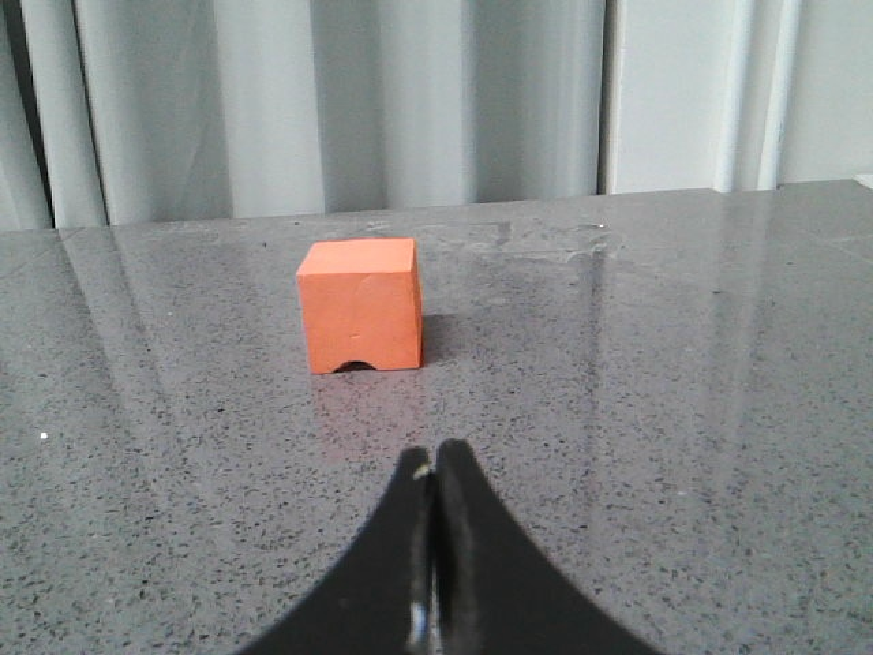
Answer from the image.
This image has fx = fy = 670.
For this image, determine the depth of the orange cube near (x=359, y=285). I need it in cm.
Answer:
35.5 centimeters, roughly.
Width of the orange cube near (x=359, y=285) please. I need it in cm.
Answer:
6.4 centimeters wide.
